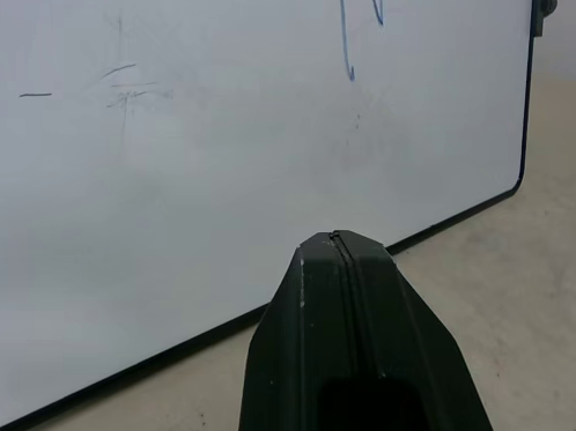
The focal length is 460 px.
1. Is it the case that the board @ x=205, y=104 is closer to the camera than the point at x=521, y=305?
Yep.
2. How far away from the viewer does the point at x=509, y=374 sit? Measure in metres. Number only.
0.165
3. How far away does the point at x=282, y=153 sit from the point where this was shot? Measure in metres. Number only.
0.171
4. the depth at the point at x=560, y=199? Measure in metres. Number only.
0.285
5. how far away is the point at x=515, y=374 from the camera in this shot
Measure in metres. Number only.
0.164
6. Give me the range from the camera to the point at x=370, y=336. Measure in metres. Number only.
0.062
